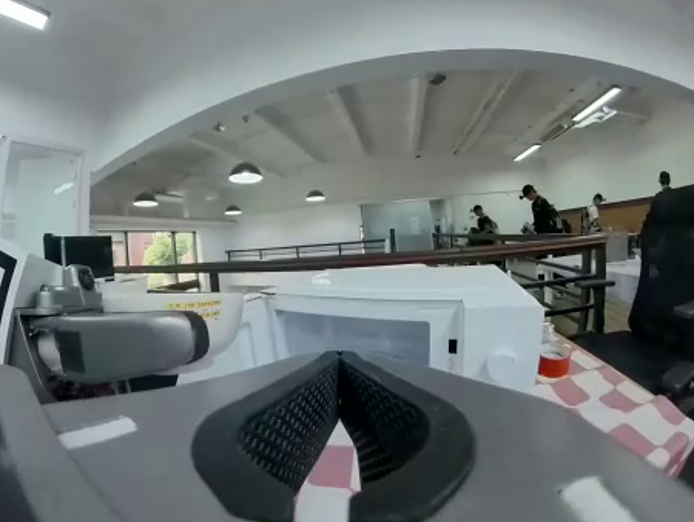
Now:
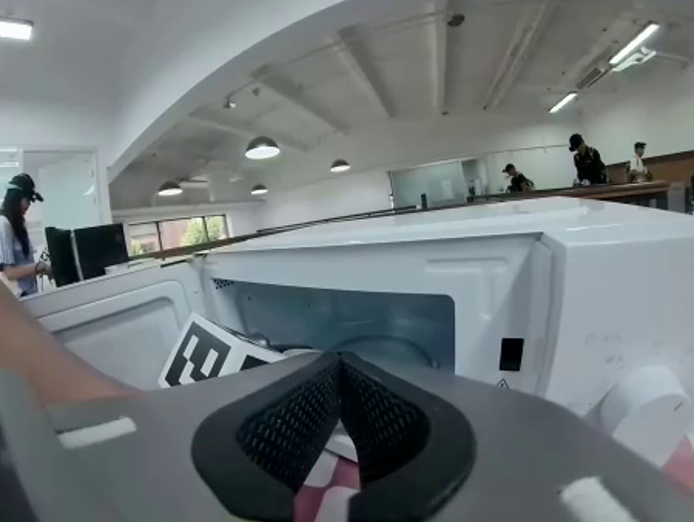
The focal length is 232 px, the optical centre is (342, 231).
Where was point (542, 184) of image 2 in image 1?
[503, 227]
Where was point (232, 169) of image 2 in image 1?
[209, 187]
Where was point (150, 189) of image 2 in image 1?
[125, 197]
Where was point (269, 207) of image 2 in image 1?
[240, 229]
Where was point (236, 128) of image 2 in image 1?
[220, 149]
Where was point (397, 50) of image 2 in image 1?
[381, 95]
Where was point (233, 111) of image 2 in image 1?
[221, 134]
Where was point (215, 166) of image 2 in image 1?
[192, 182]
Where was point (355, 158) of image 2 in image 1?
[330, 190]
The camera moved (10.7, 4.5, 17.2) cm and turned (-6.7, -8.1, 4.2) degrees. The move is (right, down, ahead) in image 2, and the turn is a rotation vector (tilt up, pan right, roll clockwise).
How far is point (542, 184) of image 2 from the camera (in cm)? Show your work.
Same point in image 1: (503, 227)
Lens distortion: too large to triangulate
Depth by eye ≈ 458.8 cm
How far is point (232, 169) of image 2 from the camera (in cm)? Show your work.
Same point in image 1: (209, 187)
Lens distortion: too large to triangulate
Depth by eye ≈ 565.5 cm
